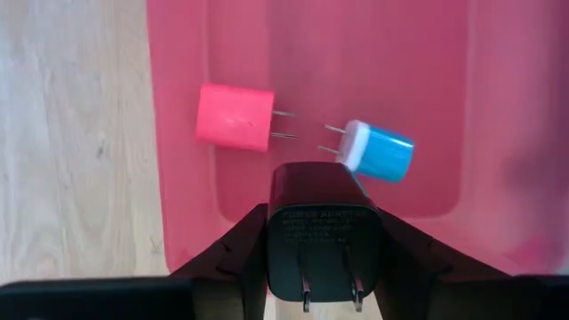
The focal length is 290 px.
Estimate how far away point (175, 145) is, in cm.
18.6
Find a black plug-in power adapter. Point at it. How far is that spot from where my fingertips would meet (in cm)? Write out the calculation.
Where the fingertips would meet: pixel (313, 213), depth ≈ 11.0 cm
Black plug-in power adapter: pixel (324, 222), depth ≈ 7.8 cm
Forward = object depth - fingertip depth = 7.8 - 11.0 = -3.2 cm
Right of the fingertips ≈ 0.0 cm
Down from the fingertips ≈ -0.3 cm
Distance = √(forward² + right² + down²) = √((-3.2)² + 0.0² + (-0.3)²) = 3.2 cm
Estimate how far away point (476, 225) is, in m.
0.201
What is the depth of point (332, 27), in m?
0.179
